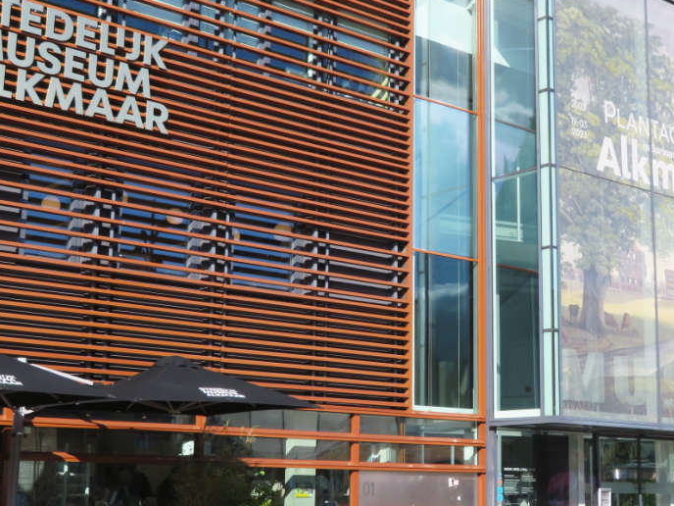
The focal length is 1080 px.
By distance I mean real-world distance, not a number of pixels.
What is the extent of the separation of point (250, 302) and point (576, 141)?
6801 millimetres

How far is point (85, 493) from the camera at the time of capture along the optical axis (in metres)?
14.1

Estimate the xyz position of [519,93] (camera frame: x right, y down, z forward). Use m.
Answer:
(3.27, -2.85, 19.16)

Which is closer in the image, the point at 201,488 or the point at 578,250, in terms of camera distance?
the point at 201,488

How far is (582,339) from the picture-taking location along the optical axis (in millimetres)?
17942

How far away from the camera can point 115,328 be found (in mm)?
14152

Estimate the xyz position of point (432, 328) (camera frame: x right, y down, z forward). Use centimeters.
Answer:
(160, 127, 1802)

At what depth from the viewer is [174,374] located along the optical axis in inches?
506

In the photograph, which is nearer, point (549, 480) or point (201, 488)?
point (201, 488)

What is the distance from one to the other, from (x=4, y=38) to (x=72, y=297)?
11.3 ft

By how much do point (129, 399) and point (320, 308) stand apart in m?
4.70

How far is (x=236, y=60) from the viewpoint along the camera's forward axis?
16.1 meters

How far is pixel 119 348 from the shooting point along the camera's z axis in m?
14.1

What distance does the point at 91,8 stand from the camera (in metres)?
15.1

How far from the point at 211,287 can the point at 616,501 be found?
935 cm

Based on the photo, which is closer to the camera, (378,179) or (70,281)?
(70,281)

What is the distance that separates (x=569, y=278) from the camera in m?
18.0

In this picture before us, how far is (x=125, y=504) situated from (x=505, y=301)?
25.0ft

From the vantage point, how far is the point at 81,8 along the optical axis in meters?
15.0

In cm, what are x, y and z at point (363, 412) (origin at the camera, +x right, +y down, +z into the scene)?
(42, 246, 1668)

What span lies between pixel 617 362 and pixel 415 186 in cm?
461
